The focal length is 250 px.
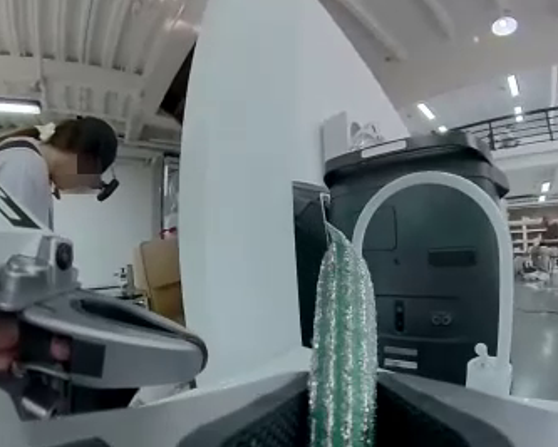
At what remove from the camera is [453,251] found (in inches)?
20.55

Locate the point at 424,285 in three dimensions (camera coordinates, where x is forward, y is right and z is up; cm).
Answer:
(56.5, 37.4, -16.0)

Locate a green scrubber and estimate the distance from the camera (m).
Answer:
(341, 402), 0.067 m

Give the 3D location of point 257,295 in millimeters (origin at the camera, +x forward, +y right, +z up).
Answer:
(584, -54, -165)

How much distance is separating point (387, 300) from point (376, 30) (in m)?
5.80

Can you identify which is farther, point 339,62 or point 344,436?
point 339,62

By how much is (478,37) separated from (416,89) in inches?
70.42

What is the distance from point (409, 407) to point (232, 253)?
52.2cm

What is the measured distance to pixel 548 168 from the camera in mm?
3194

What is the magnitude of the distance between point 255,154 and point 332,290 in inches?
22.74

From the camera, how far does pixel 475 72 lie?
12.511 ft

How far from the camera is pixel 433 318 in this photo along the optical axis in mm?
538

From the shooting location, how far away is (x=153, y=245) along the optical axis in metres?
1.49

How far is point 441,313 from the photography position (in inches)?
20.67

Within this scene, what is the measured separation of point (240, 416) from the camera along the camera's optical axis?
6.4 cm

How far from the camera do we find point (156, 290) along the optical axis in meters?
1.42

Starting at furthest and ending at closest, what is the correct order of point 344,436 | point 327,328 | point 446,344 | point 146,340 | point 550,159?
point 550,159
point 446,344
point 146,340
point 327,328
point 344,436

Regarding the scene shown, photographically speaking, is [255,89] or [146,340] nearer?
[146,340]
